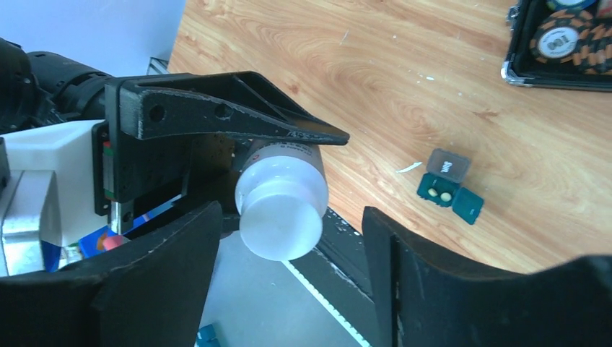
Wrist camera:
width of the white cap at (280, 224):
1.5 inches
the tiny dark-teal container at (447, 190) or the white cap at (280, 224) nearer camera:
the white cap
